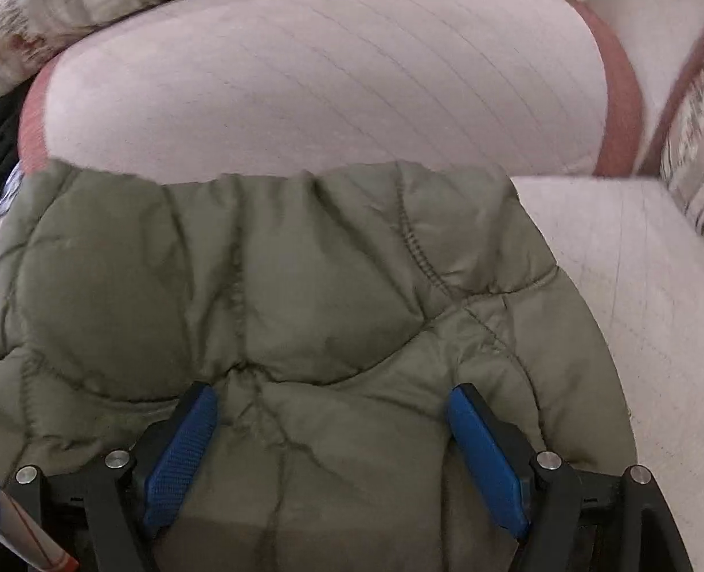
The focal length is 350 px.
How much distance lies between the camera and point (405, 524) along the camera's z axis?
7.9 cm

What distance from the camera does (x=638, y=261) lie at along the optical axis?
0.25 meters

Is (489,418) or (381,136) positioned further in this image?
(381,136)

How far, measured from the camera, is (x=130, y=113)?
0.910ft

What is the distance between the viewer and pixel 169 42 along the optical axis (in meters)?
0.26

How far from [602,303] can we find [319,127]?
11.50 inches

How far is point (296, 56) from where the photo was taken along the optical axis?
0.27 meters

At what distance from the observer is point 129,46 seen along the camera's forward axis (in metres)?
0.25

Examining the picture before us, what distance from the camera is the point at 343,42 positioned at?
27.1cm

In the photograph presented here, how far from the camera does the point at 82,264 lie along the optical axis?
88 mm

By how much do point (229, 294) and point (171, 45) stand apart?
12.17 inches

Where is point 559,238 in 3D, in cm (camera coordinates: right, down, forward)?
(18.1, -4.2, 26.7)

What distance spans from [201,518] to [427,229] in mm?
120

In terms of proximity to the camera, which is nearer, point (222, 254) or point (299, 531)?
point (299, 531)

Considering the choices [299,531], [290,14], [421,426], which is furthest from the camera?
[290,14]

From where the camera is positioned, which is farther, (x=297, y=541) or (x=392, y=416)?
(x=392, y=416)

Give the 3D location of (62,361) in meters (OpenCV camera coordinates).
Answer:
(-0.089, 0.023, 0.080)

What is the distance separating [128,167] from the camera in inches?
12.25

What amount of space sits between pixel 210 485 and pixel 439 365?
84 millimetres

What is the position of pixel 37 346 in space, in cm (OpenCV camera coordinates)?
(-9.7, 1.8, 7.5)

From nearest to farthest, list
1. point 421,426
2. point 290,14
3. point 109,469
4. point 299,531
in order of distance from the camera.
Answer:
point 109,469, point 299,531, point 421,426, point 290,14

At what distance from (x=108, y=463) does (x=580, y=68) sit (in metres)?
0.49

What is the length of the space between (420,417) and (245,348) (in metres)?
0.06
